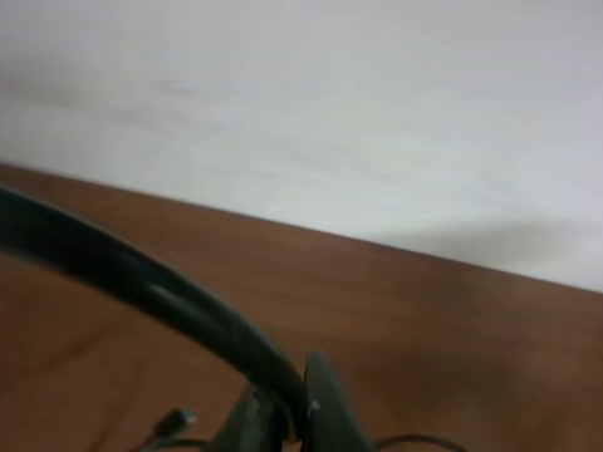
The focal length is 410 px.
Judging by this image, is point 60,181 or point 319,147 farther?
point 60,181

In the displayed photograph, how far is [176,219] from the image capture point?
52.7 cm

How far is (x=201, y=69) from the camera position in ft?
1.304

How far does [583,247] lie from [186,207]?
0.550 meters

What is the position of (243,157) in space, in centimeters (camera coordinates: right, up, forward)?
(-6.9, 8.1, 48.1)

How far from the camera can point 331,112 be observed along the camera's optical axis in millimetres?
426

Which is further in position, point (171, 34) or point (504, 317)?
point (504, 317)

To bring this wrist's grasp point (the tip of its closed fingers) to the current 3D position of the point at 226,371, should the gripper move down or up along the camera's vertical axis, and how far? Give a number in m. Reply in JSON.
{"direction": "down", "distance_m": 0.119}

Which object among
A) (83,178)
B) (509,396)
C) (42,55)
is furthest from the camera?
(83,178)

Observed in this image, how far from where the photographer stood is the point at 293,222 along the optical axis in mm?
565

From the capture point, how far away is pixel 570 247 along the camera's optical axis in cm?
56.7

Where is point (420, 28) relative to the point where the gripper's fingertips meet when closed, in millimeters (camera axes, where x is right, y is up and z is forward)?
(104, 206, 257)

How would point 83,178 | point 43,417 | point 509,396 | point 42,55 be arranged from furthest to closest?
point 83,178 → point 509,396 → point 42,55 → point 43,417

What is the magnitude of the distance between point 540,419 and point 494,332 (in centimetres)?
11.1

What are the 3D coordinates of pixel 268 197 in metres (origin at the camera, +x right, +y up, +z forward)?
(-0.043, 0.037, 0.532)

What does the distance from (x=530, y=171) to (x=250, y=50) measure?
0.341m

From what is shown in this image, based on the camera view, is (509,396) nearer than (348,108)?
No

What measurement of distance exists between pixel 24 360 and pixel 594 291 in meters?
0.763

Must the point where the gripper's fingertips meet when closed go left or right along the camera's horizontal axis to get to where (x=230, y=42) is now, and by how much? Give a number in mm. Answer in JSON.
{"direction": "left", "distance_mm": 64}

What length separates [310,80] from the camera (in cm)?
39.9

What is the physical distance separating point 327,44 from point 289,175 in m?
0.169

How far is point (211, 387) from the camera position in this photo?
1.359 feet

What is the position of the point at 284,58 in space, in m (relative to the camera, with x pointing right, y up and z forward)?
(-0.016, 0.157, 0.382)

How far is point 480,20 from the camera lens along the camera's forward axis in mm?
344

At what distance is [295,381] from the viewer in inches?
2.95

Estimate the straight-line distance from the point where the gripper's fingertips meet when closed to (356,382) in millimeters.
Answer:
389

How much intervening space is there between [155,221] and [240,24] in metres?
0.268
